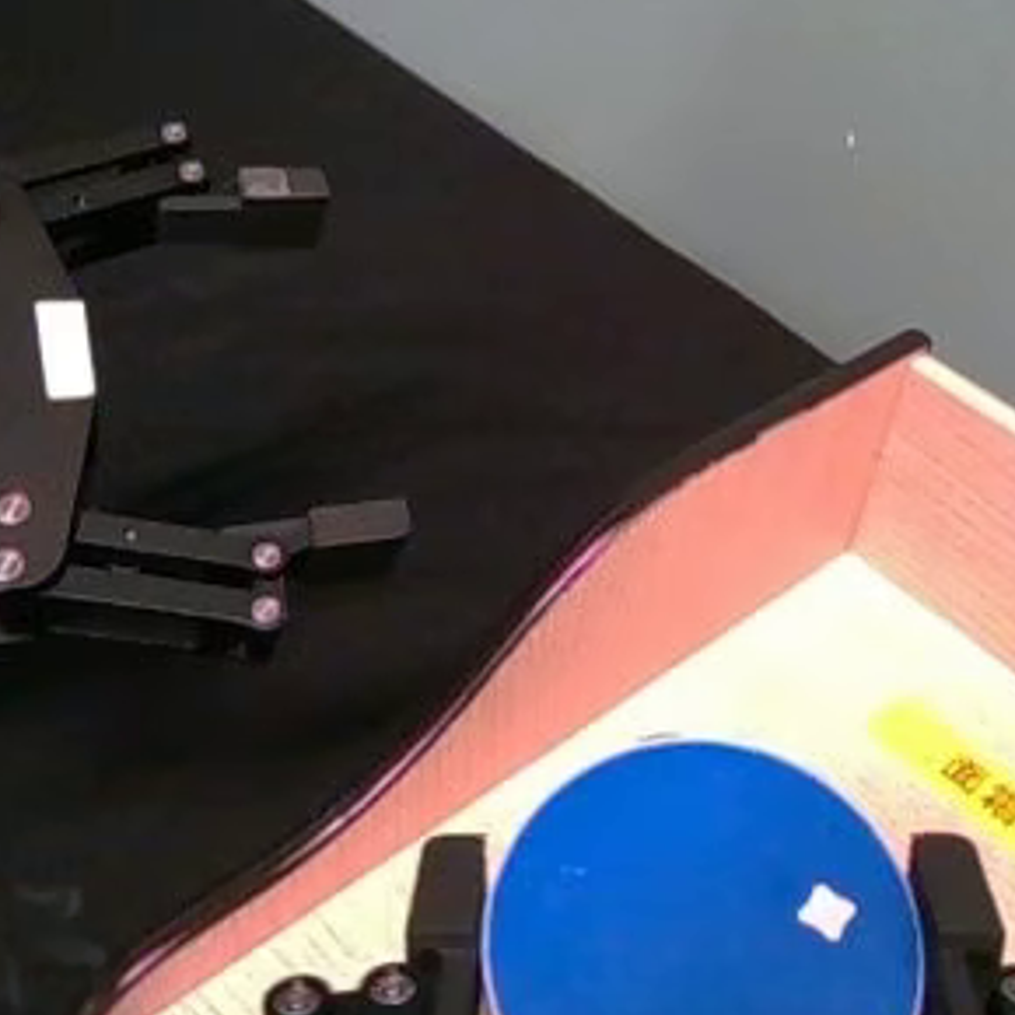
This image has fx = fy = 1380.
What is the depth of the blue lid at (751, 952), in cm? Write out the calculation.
True size: about 4.6 cm
Edges: (488, 952), (918, 952)
Size in pixels = 918 - 488 = 430 px
Depth = focal length * true size / size in pixels = 1380 * 4.6 / 430 = 14.8 cm
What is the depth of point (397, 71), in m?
0.64
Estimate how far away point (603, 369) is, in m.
0.49
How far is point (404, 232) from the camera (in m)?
0.54
